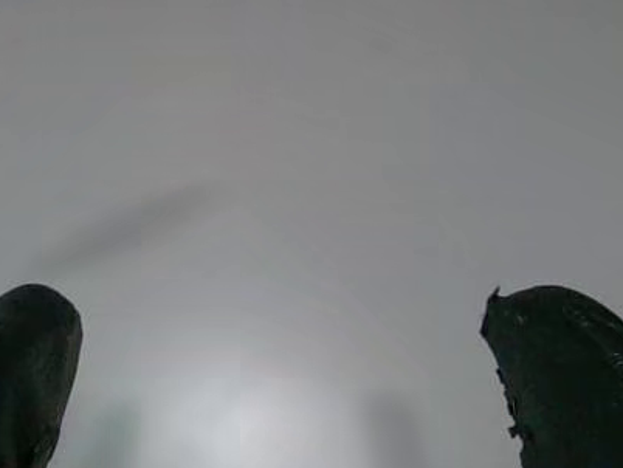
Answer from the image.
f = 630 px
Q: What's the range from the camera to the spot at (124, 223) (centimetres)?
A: about 27.8 centimetres
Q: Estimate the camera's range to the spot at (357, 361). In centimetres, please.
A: about 20.4 centimetres
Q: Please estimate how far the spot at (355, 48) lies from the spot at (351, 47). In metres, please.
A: about 0.003 metres
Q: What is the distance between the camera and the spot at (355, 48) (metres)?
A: about 0.419 metres
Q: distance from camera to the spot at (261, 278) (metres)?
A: about 0.241 metres
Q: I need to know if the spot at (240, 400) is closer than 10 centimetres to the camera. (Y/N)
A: N
